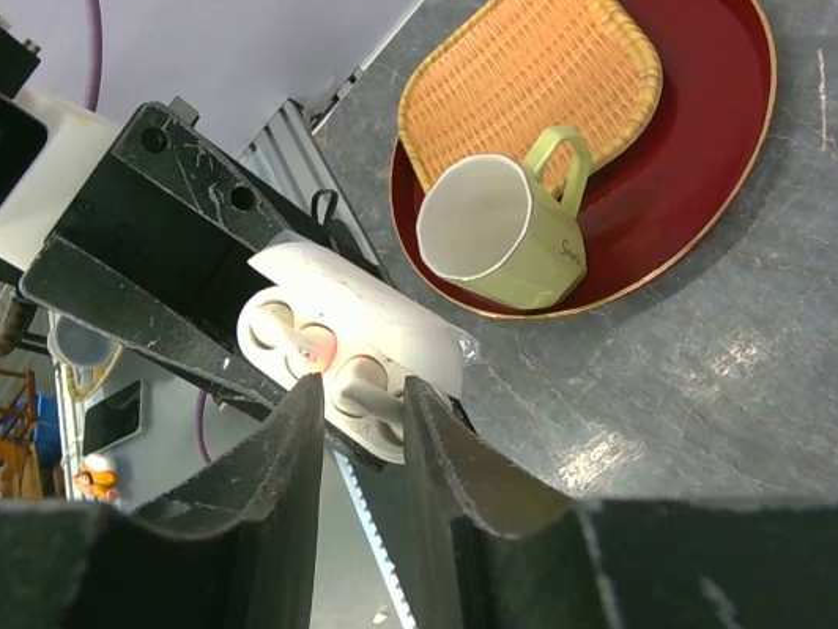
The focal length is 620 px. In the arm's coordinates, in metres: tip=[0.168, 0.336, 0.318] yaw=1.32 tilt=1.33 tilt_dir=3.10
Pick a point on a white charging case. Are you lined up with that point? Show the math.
White charging case: at (380, 325)
Going straight down, the gripper lands at: (379, 394)
Offset right in the picture ≈ 0.009 m
Offset up in the picture ≈ 0.014 m
Picture right, in the arm's axes = (cos(yaw), sin(yaw)) = (cos(1.32), sin(1.32)) = (0.248, 0.969)
Picture up, in the arm's axes = (-sin(yaw), cos(yaw)) = (-0.969, 0.248)
Move = offset right * picture right + offset up * picture up = 0.009 * (0.248, 0.969) + 0.014 * (-0.969, 0.248) = (-0.011, 0.012) m
Goal = tip + move = (0.168, 0.336) + (-0.011, 0.012) = (0.157, 0.348) m
Length of the move = sqrt((-0.011)^2 + 0.012^2) = 0.016 m
Lined up (within 0.02 m)? 0.016 < 0.02, so yes
